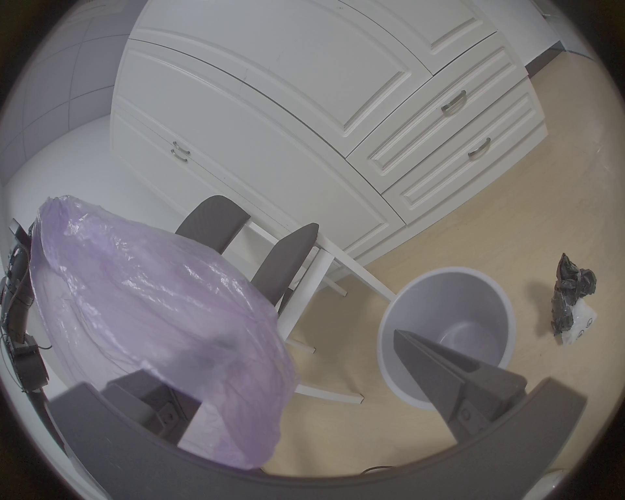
How far away does the point at (342, 193) sit from the point where this was shot (cm)? Tell me briefly.
Looks like 61.0 centimeters.
what is distance between the point at (259, 126) and the point at (342, 193)
[cm] Tell me briefly.
38.6 centimeters
How far from the point at (389, 280) is the point at (380, 226) (cm)? Tell me briefly.
Straight line: 22.6 centimeters.
The point at (401, 390) and the point at (389, 280): which one is nearer to the camera? Tell me briefly.
It's the point at (401, 390).
In this picture, how far from the camera is the point at (302, 305) (cm)? Tell me briefly.
Its depth is about 35.5 centimeters.
